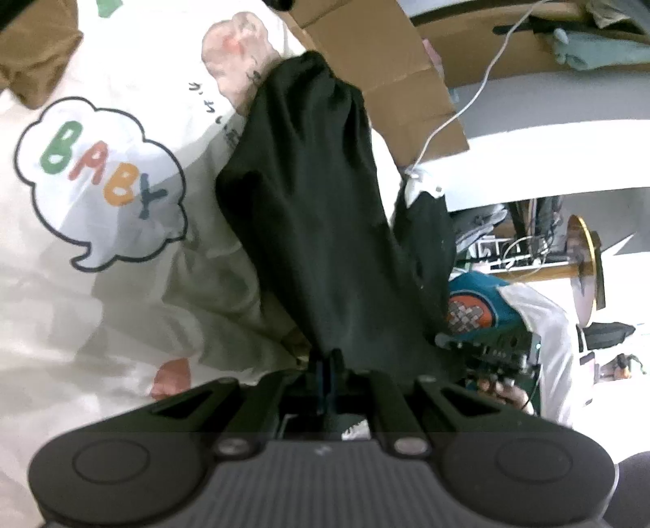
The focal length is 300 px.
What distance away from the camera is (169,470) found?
0.047m

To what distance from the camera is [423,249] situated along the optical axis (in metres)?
0.604

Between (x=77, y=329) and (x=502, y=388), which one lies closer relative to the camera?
(x=77, y=329)

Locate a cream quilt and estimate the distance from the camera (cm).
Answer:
[102,305], 16.7 cm

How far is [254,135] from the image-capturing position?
275 mm

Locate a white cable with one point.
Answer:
(479, 89)

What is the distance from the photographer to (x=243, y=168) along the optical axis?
23.9cm

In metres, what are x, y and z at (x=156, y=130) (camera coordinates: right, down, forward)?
(-0.147, -0.135, 0.209)

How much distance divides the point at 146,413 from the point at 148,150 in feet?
0.735

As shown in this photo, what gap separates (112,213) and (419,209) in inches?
24.05

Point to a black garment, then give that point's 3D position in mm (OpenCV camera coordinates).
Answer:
(317,211), at (-6, -77, 314)

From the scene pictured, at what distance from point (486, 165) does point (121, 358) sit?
2.587 ft

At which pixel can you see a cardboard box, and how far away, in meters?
[366,53], 0.486 meters

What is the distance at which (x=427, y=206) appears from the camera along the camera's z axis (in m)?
0.661

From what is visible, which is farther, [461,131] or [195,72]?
[461,131]

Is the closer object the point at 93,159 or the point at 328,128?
the point at 93,159

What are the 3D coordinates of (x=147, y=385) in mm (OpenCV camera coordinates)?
(-131, 76, 186)

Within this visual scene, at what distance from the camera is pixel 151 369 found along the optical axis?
191 mm

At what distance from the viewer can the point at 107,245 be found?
0.572 feet

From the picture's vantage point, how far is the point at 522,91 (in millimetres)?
572

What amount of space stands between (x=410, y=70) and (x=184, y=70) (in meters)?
0.473
